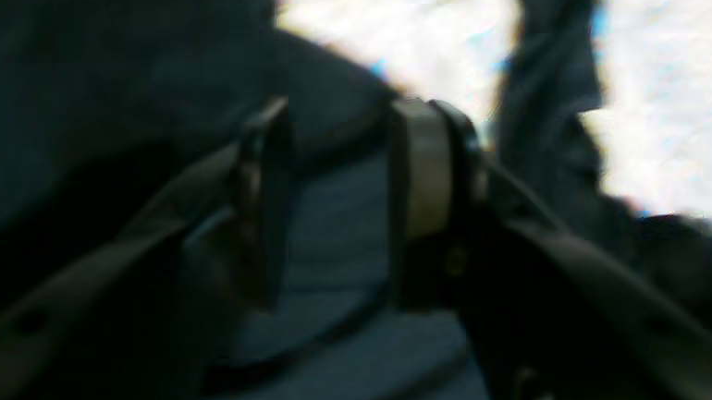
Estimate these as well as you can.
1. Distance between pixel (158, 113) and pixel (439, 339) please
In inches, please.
6.6 inches
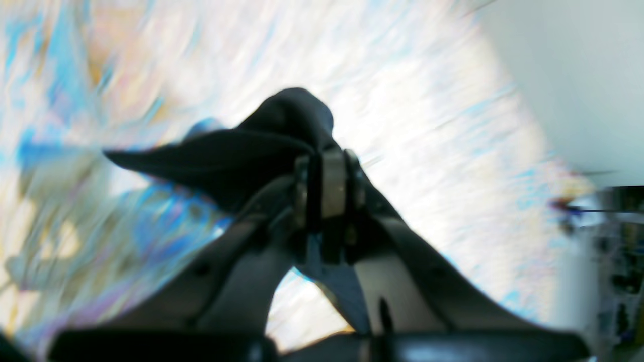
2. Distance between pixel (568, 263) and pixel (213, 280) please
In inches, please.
33.5 inches
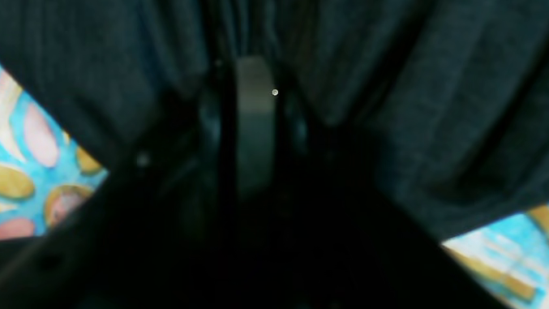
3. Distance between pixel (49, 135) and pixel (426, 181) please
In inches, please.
3.9 inches
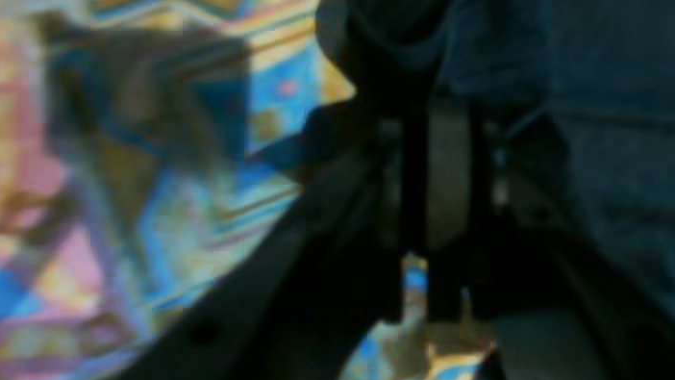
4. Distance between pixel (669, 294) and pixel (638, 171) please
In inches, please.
1.6 inches
